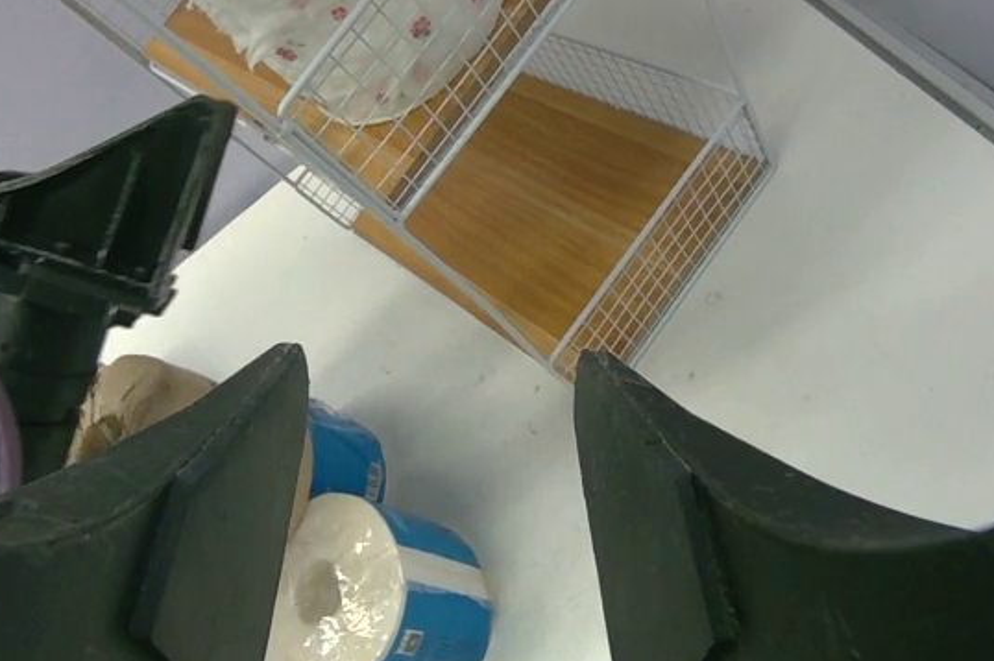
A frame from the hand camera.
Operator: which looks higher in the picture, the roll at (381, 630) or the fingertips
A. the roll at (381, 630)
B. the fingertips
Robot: B.
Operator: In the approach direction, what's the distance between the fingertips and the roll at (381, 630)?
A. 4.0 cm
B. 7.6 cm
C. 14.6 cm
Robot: A.
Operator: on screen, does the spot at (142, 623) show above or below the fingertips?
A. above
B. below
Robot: B.
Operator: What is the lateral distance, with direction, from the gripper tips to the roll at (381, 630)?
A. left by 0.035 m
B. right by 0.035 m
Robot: A.
